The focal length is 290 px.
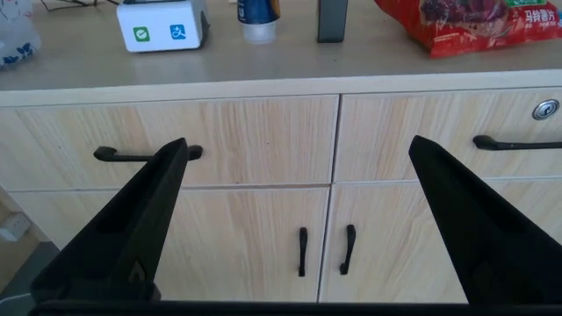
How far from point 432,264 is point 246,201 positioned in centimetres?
35.1

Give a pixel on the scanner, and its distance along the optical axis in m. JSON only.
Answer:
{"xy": [162, 25], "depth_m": 0.314}

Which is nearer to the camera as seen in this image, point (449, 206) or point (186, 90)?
point (449, 206)

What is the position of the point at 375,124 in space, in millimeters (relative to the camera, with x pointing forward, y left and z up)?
(303, -101, 36)

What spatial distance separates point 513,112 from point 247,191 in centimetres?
30.2

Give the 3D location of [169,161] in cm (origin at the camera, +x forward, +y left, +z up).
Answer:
(10.5, 4.0, -0.1)

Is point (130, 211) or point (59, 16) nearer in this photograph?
point (130, 211)

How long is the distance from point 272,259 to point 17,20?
1.579 ft

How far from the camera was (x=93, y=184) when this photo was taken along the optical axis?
0.34m

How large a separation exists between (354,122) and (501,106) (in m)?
0.15

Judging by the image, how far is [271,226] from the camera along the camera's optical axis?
41.4 cm

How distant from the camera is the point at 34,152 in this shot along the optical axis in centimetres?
30.6

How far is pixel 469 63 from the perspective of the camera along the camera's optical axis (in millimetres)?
285

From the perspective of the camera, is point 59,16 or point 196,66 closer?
point 196,66

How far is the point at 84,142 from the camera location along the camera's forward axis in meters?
0.30

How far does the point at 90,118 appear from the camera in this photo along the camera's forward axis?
0.909 feet

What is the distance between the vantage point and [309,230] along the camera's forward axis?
0.43 m

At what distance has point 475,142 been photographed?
31.2 cm
